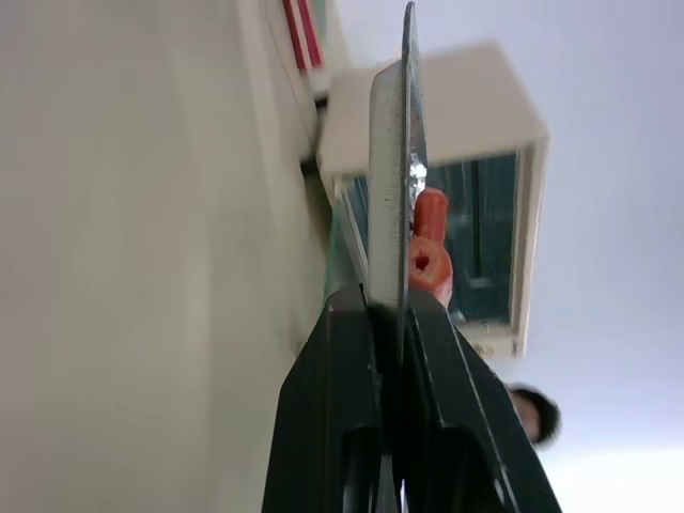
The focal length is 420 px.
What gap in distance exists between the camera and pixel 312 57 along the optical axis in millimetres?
388

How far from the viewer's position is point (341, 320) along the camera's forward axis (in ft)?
0.23

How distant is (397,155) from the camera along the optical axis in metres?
0.07

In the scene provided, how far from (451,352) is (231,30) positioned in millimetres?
262

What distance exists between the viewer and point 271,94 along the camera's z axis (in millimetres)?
309

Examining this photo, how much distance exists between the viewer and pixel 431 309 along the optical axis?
73 millimetres

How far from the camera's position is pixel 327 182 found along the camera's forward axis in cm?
34.2

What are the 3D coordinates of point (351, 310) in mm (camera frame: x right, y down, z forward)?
(2, 9, 73)

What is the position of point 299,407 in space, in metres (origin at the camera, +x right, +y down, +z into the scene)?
(-0.006, 0.022, 0.061)

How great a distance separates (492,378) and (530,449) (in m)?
0.01

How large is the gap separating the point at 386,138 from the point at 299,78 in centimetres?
35.4

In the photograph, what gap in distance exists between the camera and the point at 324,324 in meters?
0.07

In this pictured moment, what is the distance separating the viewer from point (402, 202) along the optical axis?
68 millimetres

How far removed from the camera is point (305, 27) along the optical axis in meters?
0.38

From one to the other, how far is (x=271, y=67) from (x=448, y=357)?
0.31 meters

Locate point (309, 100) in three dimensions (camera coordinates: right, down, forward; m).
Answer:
(-0.032, -0.156, 0.413)
